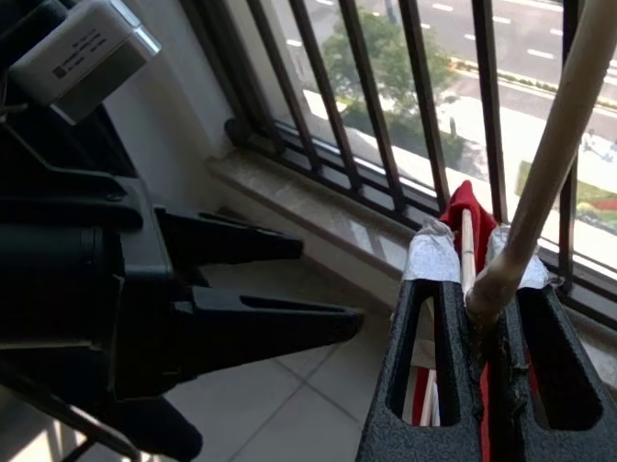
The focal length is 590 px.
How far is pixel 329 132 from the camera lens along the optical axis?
54.19 inches

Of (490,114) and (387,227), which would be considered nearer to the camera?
(490,114)

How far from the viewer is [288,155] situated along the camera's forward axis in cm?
150.2

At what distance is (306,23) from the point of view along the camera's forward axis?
1106 mm

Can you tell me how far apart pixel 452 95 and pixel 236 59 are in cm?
58.6

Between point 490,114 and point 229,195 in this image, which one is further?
point 229,195

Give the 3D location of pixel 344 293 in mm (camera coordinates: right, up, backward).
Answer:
(100, -164, -1560)

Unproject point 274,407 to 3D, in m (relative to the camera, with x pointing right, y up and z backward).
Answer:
(-0.075, -0.421, -1.431)

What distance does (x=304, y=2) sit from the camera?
108.0cm

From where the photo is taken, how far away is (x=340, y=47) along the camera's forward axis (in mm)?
1110

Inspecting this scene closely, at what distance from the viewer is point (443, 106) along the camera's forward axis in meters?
0.988

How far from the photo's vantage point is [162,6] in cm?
127.4

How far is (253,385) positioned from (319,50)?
32.12 inches

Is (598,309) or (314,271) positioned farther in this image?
(314,271)

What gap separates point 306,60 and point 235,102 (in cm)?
33.5

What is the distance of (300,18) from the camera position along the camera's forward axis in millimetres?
1104

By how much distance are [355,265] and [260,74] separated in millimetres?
480

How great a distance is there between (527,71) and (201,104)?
0.853m

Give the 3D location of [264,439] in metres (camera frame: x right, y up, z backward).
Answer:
(-0.096, -0.480, -1.381)

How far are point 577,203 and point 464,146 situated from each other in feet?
0.765

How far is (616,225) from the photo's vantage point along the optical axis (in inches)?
33.06
